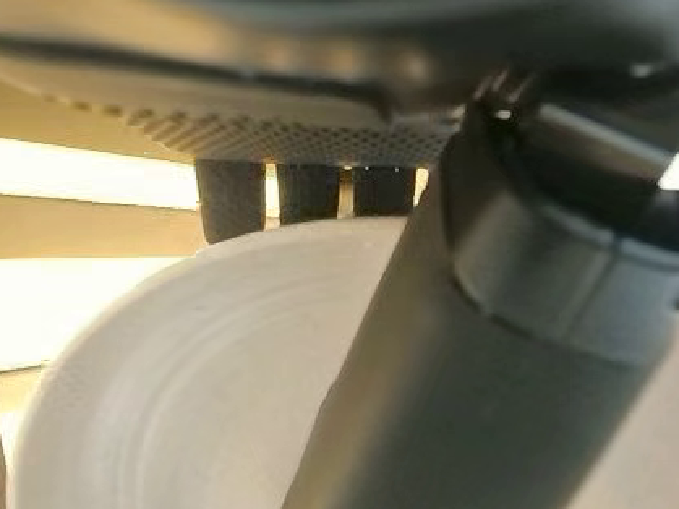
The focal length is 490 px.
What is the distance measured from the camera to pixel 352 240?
0.096 metres

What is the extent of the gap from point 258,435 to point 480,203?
0.106 m

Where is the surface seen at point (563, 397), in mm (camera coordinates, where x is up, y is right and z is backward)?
(-18, 27, -57)

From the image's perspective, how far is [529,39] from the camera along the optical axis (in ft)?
0.168

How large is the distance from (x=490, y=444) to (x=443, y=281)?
0.073ft

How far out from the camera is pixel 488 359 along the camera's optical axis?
5.6 centimetres

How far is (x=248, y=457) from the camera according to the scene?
0.139 metres

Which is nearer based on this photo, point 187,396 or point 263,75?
point 263,75

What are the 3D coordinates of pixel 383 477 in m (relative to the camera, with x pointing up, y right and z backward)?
(-0.030, 0.006, -0.064)

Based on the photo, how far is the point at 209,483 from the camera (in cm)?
14.3

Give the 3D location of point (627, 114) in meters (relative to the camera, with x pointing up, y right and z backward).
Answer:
(0.015, 0.031, -0.053)

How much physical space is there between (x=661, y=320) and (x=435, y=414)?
0.096 ft

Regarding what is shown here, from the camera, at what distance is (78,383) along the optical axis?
0.118 m

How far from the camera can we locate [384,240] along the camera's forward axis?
9.3 cm

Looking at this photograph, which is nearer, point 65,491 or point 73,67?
point 73,67

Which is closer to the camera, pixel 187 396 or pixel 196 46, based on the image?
pixel 196 46

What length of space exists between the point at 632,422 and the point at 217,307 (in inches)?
4.05

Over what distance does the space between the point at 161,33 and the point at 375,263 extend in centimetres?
5.8

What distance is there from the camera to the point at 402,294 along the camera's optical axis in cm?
6.2

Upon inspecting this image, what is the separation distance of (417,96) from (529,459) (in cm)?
4.8

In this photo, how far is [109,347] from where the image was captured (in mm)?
114
